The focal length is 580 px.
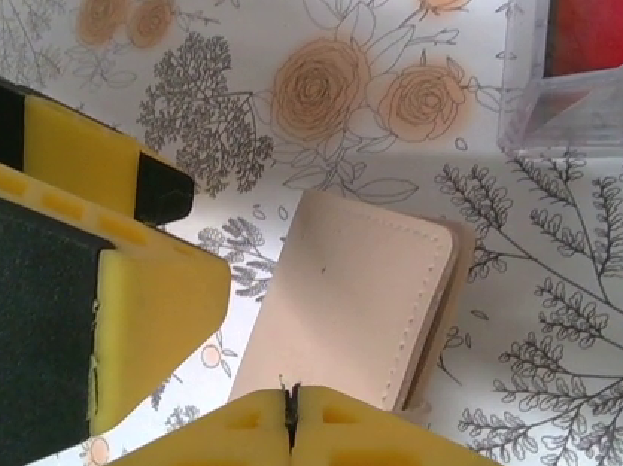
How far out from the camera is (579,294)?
155 mm

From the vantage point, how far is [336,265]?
15.5cm

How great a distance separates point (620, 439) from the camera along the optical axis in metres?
0.145

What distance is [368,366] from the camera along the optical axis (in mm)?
134

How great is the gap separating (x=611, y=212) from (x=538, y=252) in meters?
0.021

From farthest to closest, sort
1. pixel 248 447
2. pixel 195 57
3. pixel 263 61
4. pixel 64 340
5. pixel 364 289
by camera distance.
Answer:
1. pixel 195 57
2. pixel 263 61
3. pixel 364 289
4. pixel 64 340
5. pixel 248 447

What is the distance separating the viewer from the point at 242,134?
0.223 m

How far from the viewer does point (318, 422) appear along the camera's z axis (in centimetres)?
8.0

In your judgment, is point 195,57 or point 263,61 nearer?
point 263,61

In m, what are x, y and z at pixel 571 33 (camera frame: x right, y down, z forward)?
(0.055, -0.043, 0.124)

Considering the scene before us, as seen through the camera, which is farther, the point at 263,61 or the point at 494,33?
the point at 263,61

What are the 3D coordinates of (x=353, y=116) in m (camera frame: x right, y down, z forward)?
(0.014, -0.040, 0.199)

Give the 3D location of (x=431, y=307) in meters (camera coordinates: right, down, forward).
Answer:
(0.025, 0.016, 0.126)

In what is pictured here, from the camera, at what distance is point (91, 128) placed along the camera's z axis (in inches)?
7.31

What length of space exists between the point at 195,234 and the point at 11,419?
133 mm

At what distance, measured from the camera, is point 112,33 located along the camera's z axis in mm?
278

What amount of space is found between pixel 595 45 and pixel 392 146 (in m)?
0.079

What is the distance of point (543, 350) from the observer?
0.157m

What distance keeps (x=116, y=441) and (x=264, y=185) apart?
4.58 inches

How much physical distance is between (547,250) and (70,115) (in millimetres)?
150

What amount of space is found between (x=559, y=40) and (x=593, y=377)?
83 millimetres

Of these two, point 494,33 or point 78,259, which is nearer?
point 78,259

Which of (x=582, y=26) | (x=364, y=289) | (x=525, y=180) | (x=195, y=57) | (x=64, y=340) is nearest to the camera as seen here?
(x=64, y=340)
